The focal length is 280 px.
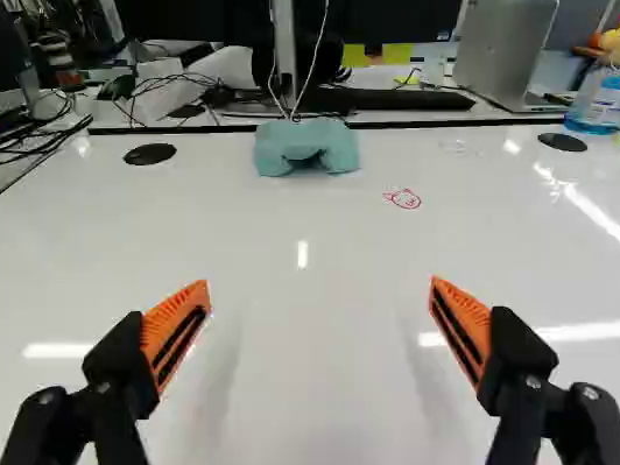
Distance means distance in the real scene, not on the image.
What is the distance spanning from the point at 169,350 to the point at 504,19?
931 millimetres

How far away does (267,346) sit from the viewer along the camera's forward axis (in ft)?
0.79

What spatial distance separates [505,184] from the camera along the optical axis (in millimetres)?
440

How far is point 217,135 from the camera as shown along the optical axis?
596 mm

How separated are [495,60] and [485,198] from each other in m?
0.52

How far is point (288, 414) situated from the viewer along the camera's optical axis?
8.00 inches

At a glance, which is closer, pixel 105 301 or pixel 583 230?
pixel 105 301

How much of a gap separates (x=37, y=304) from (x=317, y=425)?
0.931 ft

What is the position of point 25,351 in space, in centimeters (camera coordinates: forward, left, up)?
(23.5, 23.8, -9.9)

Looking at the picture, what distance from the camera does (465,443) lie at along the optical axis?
187 millimetres

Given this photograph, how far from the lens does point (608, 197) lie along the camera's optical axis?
41.0 centimetres

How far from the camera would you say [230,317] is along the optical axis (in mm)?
262

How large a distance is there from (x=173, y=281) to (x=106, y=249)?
0.343ft

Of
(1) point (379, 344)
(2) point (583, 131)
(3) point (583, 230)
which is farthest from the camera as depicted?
(2) point (583, 131)

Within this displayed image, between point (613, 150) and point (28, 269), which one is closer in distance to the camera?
point (28, 269)

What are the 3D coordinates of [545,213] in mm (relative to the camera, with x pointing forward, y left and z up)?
(381, -335, 27)

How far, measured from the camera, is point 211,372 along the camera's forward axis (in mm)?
226

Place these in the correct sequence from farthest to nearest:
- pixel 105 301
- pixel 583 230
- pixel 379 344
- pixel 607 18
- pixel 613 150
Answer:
pixel 607 18
pixel 613 150
pixel 583 230
pixel 105 301
pixel 379 344

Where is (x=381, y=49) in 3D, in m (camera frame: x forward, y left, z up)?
(0.674, -0.179, 0.457)

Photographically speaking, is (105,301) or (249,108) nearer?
(105,301)

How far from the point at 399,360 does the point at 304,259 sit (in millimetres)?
141

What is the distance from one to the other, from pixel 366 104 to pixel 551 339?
1.969 feet

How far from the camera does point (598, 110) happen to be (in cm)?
55.4
